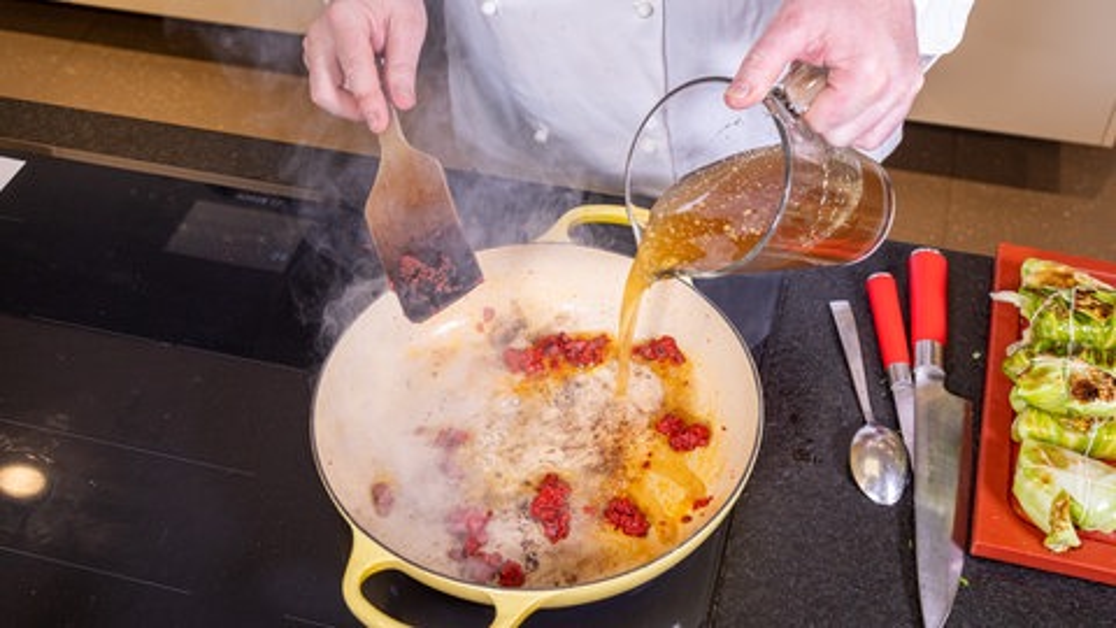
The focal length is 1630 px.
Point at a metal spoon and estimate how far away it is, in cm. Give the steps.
Pixel: (873, 436)
Edges: (840, 301), (889, 503)
Apparent span = √((889 - 840)² + (503 - 301)²) = 208 px
Physical span ≈ 13.6 cm
Depth = focal length × physical span / apparent span = 1630 × 13.6 / 208 = 106.6 cm
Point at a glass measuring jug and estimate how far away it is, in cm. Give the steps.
Pixel: (749, 184)
Edges: (626, 168), (893, 203)
Apparent span = √((893 - 626)² + (203 - 168)²) = 269 px
Physical span ≈ 16.7 cm
Depth = focal length × physical span / apparent span = 1630 × 16.7 / 269 = 101.2 cm
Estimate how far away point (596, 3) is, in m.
1.221
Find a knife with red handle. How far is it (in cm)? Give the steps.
Pixel: (893, 350)
Edges: (880, 273), (912, 459)
Apparent span = √((912 - 880)² + (459 - 273)²) = 189 px
Physical span ≈ 13.1 cm
Depth = focal length × physical span / apparent span = 1630 × 13.1 / 189 = 113.0 cm
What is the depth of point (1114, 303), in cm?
109.6
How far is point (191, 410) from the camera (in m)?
1.148
